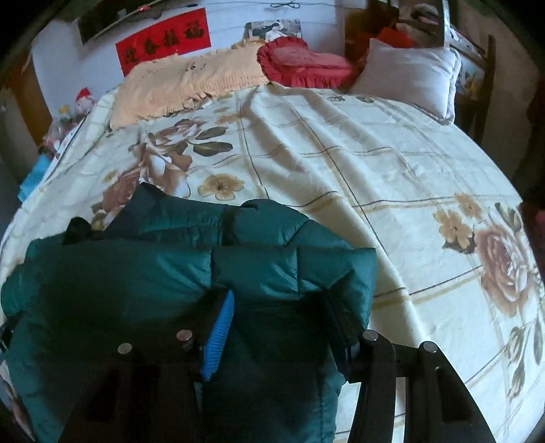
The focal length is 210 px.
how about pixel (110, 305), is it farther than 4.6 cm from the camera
Yes
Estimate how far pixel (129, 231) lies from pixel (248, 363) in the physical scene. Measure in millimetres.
137 mm
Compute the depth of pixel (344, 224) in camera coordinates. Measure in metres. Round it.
0.16 m
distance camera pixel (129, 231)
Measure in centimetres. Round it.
14 cm
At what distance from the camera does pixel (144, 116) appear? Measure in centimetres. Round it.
57 cm
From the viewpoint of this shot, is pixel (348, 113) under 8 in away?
No
